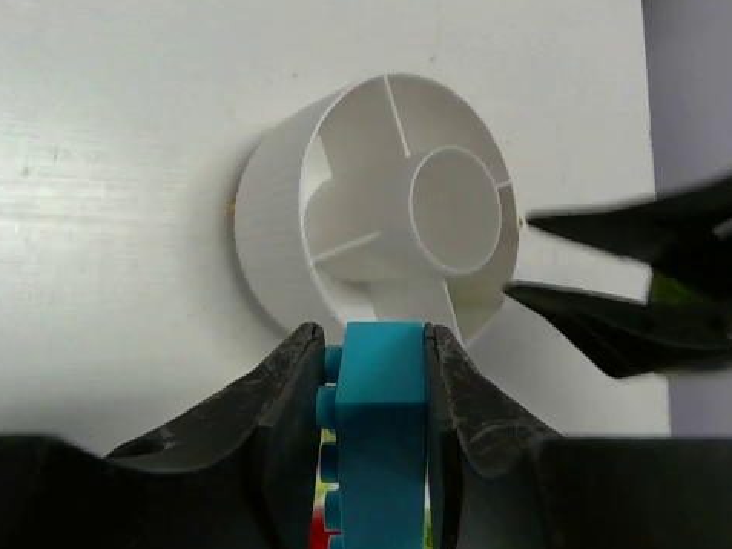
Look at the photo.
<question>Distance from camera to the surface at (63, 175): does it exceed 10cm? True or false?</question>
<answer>True.</answer>
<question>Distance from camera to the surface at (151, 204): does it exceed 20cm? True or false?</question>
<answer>True.</answer>
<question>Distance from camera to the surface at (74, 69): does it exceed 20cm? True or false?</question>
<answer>True.</answer>
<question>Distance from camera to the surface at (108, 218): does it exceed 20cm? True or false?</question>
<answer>True.</answer>
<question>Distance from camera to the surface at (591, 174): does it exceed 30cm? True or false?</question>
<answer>True.</answer>
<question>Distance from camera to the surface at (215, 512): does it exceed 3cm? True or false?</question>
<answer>True.</answer>
